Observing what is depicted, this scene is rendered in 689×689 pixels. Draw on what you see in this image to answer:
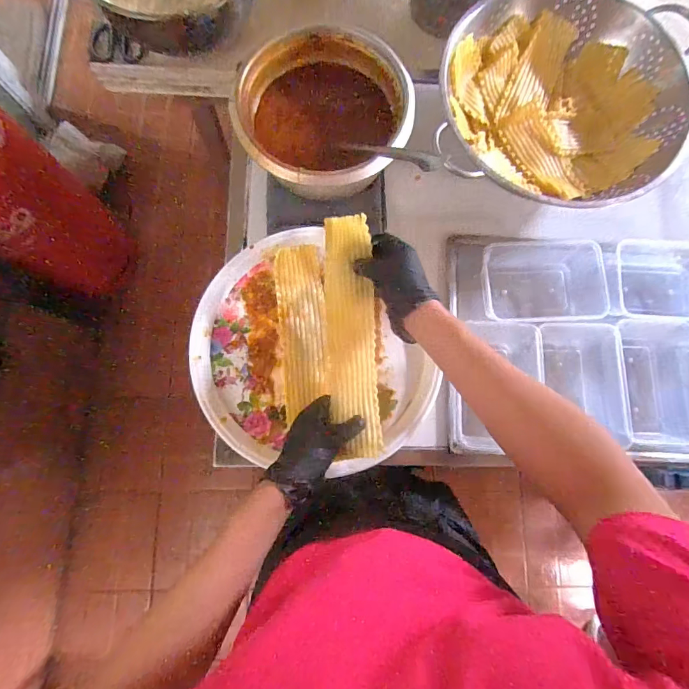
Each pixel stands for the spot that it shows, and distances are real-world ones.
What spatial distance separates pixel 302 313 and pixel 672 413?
1.802 ft

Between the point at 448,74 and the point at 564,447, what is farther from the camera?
the point at 448,74

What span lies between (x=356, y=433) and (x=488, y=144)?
18.46 inches

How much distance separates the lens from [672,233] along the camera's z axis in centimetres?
66.2

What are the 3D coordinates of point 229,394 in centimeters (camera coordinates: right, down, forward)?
(-16.2, 7.1, 57.5)

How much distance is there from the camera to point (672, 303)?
0.625m

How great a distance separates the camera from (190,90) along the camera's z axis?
0.758 meters

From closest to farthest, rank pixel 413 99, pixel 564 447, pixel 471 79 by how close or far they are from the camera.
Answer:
pixel 564 447, pixel 413 99, pixel 471 79

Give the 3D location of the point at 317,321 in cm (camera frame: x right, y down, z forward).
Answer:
(-4.0, -3.3, 59.7)

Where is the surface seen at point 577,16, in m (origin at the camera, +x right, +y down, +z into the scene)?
(0.350, -0.493, 0.609)

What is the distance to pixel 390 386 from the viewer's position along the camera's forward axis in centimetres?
59.3

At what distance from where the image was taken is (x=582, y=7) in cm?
60.3

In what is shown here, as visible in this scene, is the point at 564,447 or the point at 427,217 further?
the point at 427,217

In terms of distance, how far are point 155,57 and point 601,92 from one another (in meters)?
0.738

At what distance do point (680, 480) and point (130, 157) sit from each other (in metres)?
1.968

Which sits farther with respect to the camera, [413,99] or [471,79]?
[471,79]

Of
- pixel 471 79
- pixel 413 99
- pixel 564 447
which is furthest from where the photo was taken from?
pixel 471 79

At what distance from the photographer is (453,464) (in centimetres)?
56.9

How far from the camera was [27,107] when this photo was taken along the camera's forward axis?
1307mm

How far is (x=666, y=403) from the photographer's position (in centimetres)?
58.1

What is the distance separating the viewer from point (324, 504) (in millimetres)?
509

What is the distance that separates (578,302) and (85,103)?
1.787 metres

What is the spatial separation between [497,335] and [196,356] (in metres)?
0.440
